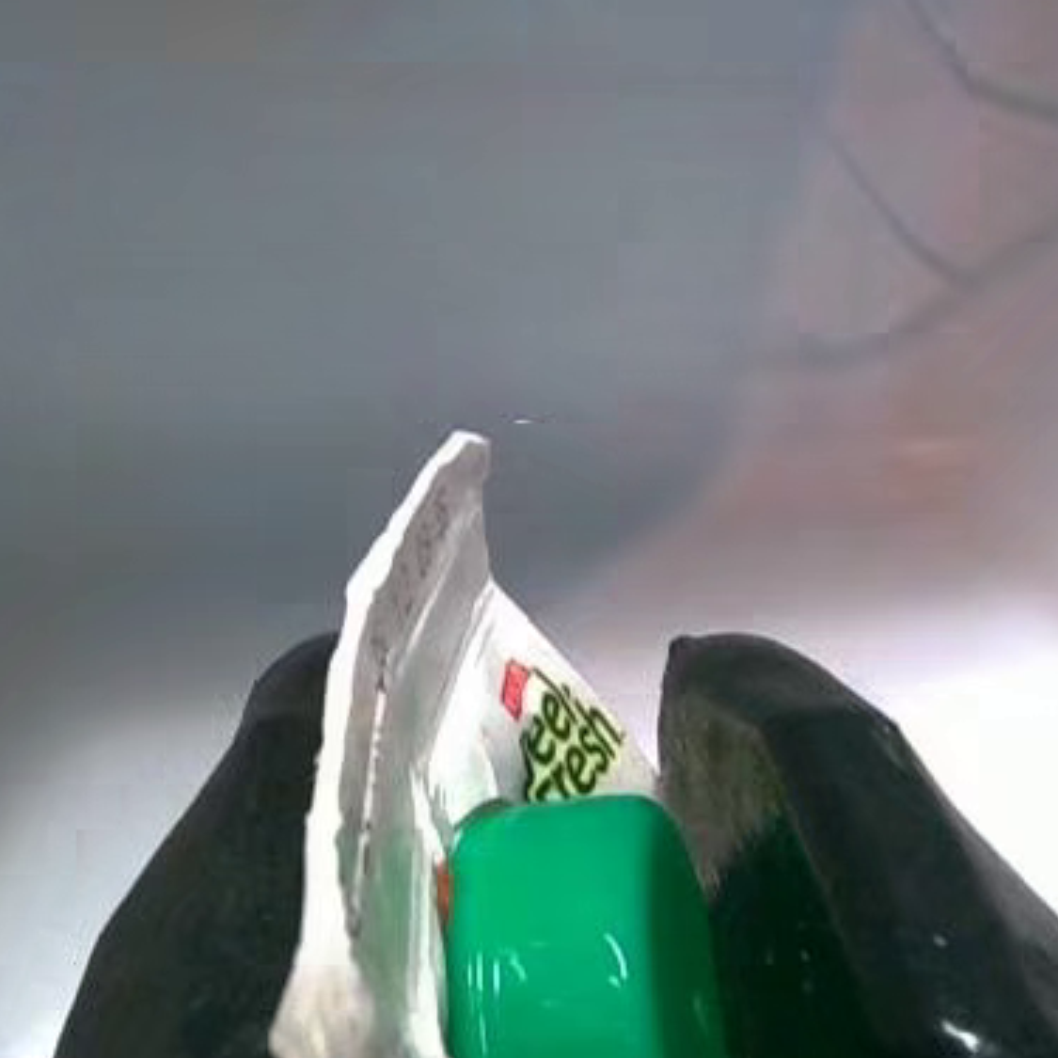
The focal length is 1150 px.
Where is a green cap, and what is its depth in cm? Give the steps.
Pixel: (585, 1031)
Endpoints: (451, 1043), (716, 1006)
Apparent size = sqrt((716 - 451)^2 + (1043 - 1006)^2) = 268 px
Actual size: about 1.7 cm
Depth = focal length * actual size / apparent size = 1150 * 1.7 / 268 = 7.3 cm
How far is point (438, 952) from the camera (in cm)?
7.2
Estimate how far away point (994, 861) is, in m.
0.063
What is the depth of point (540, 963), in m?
0.070
